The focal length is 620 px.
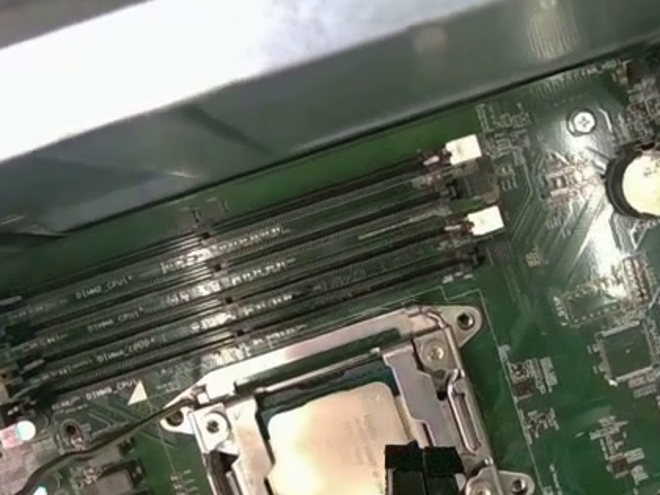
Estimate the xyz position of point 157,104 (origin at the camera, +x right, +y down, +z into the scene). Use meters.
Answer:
(-0.011, -0.009, 0.042)

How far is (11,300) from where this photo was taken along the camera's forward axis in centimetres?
19.4

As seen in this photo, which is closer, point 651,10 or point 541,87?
point 651,10

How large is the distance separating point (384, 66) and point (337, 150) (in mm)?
84

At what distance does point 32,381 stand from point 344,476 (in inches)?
3.87

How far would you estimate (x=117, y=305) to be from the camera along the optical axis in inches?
7.72

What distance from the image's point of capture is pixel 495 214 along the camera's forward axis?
6.74 inches

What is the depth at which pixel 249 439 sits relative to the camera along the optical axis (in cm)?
19.1

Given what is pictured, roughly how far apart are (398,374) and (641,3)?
0.118m

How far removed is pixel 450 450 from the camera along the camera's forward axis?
0.149 m

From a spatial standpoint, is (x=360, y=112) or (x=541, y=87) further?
(x=541, y=87)

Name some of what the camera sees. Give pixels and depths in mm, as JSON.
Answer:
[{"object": "cpu", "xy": [327, 440], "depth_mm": 189}]

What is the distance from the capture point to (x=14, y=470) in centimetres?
20.4

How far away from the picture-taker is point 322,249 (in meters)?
0.191

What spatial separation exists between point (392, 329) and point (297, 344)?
1.16 inches

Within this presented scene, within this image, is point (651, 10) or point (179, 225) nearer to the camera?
point (651, 10)

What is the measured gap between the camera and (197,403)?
19.6cm

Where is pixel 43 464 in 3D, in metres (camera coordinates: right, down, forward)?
(-0.089, 0.068, 0.203)
